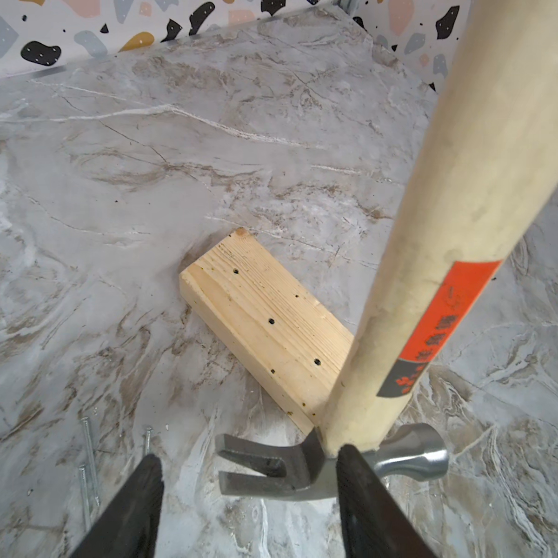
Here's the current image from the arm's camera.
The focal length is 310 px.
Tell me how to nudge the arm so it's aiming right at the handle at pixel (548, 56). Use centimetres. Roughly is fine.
6 centimeters to the right, 10 centimeters up
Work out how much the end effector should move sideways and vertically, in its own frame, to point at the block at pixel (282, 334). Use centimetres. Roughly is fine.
4 centimeters to the right, 6 centimeters down
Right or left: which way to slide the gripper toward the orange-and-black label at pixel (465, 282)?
right
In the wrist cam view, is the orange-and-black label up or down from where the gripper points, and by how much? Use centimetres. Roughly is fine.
5 centimeters up
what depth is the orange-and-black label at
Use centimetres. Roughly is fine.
around 9 centimeters
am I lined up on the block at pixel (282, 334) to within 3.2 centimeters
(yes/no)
no
